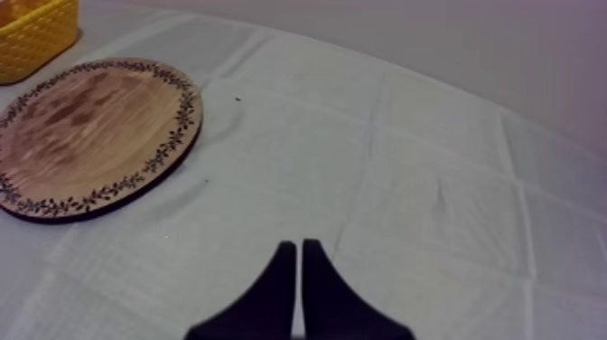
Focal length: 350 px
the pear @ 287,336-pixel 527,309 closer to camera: not found
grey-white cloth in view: yes
